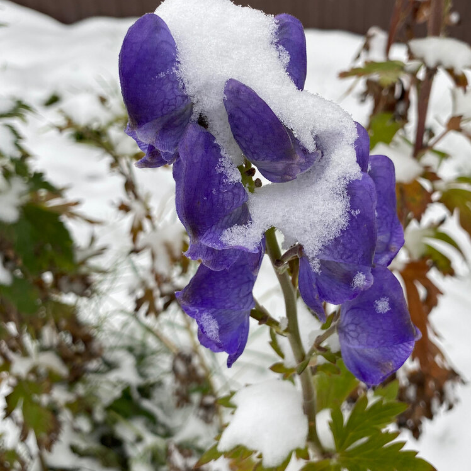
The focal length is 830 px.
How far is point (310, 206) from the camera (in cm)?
17.1
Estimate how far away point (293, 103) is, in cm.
16.6
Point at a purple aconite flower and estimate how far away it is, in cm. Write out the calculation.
Position in the image: (303, 175)
Endpoints: (165, 4), (382, 378)
Size in the image = sqrt((382 - 165)^2 + (378 - 4)^2) = 432 px
Physical size: about 8.9 cm
Depth = focal length * physical size / size in the image = 830 * 8.9 / 432 = 17.1 cm
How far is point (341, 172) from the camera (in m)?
0.170
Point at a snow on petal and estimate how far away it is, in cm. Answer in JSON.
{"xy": [265, 72], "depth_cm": 16.5}
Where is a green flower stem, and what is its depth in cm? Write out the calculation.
Position in the image: (295, 336)
Endpoints: (271, 227), (320, 451)
Size in the image = sqrt((320 - 271)^2 + (451 - 227)^2) = 229 px
Physical size: about 5.9 cm
Depth = focal length * physical size / size in the image = 830 * 5.9 / 229 = 21.4 cm
